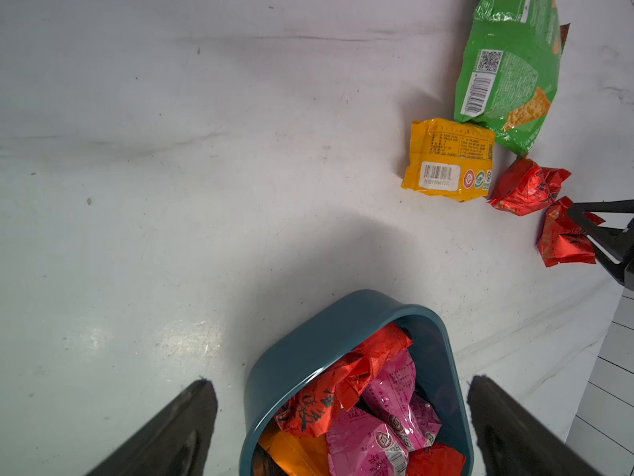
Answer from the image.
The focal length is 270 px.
On which side, left or right, of the fingers is the storage box @ (310, 344)?
left
Along the approach axis, how far is the storage box @ (310, 344) ahead of the jaws in centimeters? Just the number.
7.0
